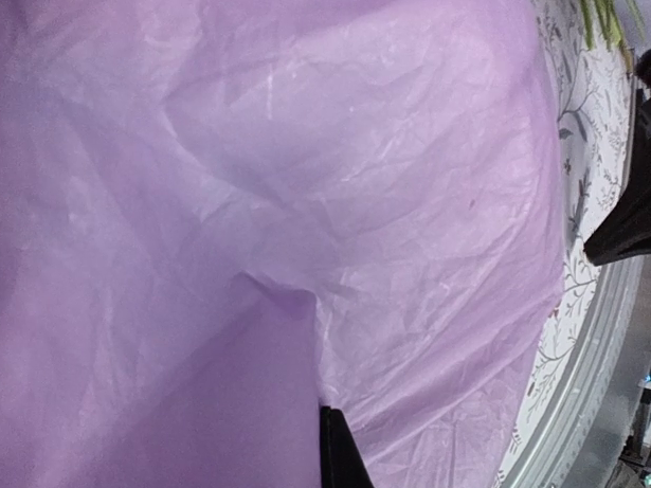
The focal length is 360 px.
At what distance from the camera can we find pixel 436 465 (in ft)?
0.363

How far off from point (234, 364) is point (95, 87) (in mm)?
72

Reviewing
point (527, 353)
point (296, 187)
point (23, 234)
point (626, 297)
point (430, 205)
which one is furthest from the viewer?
point (626, 297)

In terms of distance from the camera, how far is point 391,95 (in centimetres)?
10.3

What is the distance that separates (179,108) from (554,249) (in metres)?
0.178

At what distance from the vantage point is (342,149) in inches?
3.71

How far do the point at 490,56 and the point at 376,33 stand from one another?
66mm

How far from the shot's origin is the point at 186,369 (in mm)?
75

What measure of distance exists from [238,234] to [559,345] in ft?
0.664

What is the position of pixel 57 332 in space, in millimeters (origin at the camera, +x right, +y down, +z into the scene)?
(-58, 20, 62)

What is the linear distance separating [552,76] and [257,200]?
19.6cm

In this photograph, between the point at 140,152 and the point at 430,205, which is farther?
the point at 430,205

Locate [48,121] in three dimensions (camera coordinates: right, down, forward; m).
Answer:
(-0.060, -0.027, 0.059)

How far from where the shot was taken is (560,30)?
187mm

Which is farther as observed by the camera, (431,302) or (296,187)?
(431,302)

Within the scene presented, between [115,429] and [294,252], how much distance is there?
2.48 inches

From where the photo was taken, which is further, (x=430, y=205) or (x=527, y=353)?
(x=527, y=353)

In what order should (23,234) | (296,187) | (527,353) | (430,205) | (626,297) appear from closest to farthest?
(23,234), (296,187), (430,205), (527,353), (626,297)

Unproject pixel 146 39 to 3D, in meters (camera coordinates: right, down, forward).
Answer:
(-0.041, -0.048, 0.068)

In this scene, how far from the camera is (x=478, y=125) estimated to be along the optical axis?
12.4 centimetres

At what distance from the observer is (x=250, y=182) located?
0.274 feet

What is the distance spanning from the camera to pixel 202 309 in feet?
0.256

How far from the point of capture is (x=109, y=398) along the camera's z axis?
0.220 feet
